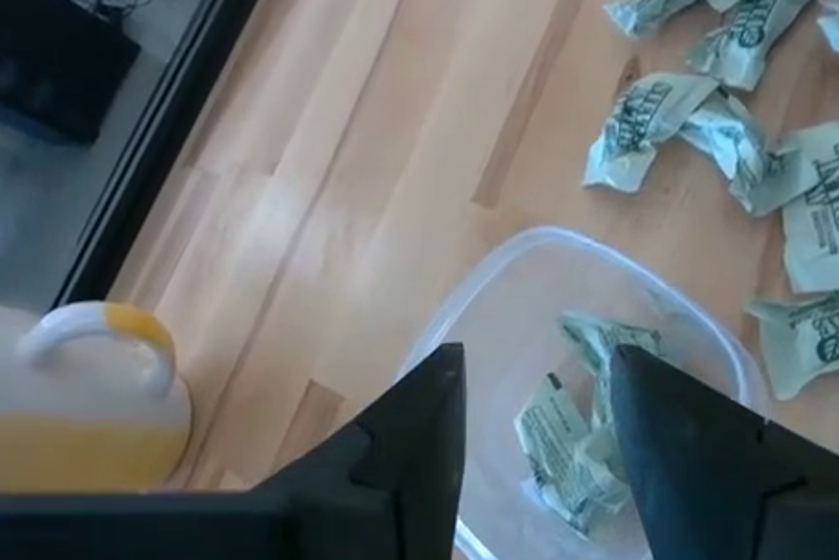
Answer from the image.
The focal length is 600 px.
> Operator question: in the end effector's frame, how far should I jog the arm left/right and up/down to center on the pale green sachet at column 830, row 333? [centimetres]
The gripper should go 8.8 cm to the right and 2.0 cm down.
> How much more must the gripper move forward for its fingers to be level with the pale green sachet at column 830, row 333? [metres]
Close to 0.056 m.
